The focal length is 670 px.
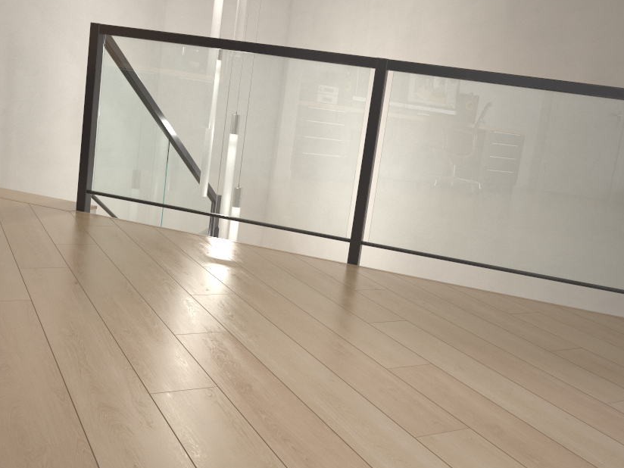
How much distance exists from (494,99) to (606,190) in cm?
64

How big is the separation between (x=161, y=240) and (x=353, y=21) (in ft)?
10.2

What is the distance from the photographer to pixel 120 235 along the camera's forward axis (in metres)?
3.26

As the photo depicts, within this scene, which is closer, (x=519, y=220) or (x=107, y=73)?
(x=519, y=220)

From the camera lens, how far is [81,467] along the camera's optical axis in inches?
52.8

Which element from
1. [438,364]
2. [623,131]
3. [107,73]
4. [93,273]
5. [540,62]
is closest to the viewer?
[438,364]

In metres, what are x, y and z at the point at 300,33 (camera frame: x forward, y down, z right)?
(6.36, -1.91, -0.11)

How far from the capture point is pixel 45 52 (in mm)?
4588

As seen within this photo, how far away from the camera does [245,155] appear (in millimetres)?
3404

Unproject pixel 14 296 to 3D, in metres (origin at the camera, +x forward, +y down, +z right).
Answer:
(2.24, 0.20, -0.98)

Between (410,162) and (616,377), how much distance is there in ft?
4.50

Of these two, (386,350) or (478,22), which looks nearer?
(386,350)

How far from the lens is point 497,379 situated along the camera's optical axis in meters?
2.07

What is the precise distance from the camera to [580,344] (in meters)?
2.53

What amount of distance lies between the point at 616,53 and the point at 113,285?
2.70 metres

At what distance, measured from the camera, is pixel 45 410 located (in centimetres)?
154

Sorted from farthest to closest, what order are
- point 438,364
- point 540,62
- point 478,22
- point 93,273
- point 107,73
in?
point 478,22, point 540,62, point 107,73, point 93,273, point 438,364

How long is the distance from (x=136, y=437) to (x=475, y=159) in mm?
2127

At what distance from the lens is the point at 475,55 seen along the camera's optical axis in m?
4.28

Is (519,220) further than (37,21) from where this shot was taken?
No

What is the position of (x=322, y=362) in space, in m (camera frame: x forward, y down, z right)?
(2.03, 0.38, 0.03)

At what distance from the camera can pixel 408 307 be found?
8.90 ft

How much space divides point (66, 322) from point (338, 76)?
5.78 feet
